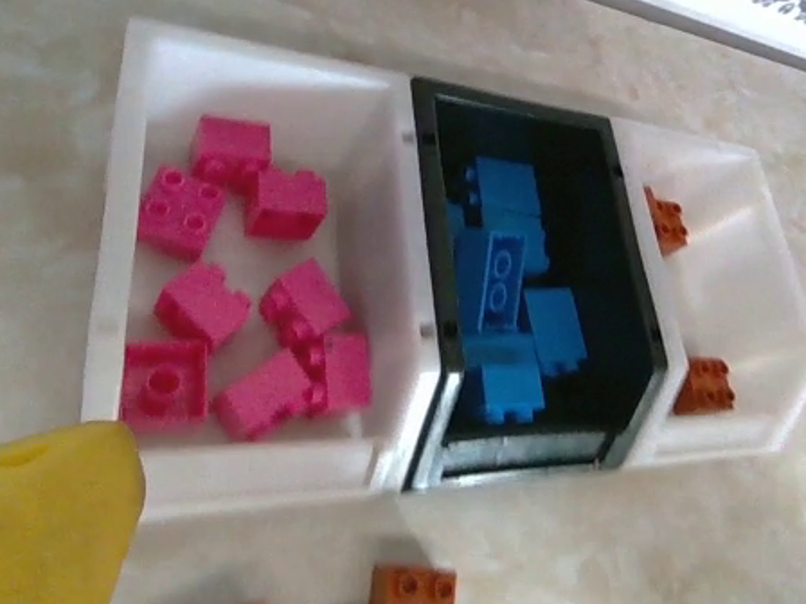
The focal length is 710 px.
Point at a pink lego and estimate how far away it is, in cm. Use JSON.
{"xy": [180, 207], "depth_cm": 30.9}
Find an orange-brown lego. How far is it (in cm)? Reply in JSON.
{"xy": [412, 599], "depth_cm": 28.9}
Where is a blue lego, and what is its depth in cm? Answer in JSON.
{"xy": [553, 315], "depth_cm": 37.0}
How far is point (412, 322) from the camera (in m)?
0.280
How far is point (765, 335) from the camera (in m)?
0.420
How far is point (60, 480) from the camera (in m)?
0.078
